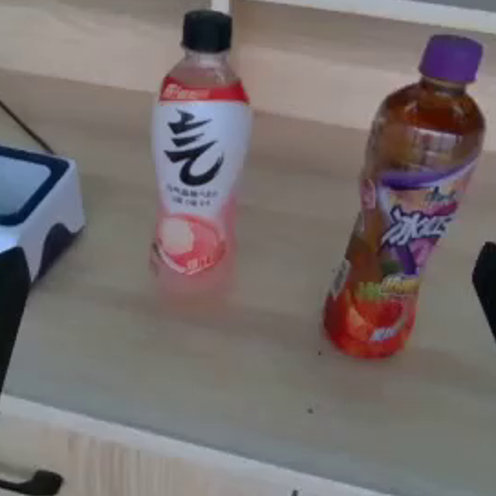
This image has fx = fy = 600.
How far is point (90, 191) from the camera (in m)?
0.576
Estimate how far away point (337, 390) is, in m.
0.409
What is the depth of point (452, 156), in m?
0.329
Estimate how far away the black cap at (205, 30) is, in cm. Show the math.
True size ~ 2.6 cm
Edges: (183, 28), (229, 34)
Size in the image = sqrt((229 - 183)**2 + (34 - 28)**2) = 46 px
Depth = focal length * true size / size in the image = 600 * 2.6 / 46 = 33.9 cm
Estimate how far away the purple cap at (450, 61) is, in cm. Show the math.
True size ~ 2.3 cm
Edges: (446, 80), (457, 35)
Size in the image = sqrt((457 - 446)**2 + (80 - 35)**2) = 46 px
Depth = focal length * true size / size in the image = 600 * 2.3 / 46 = 30.0 cm
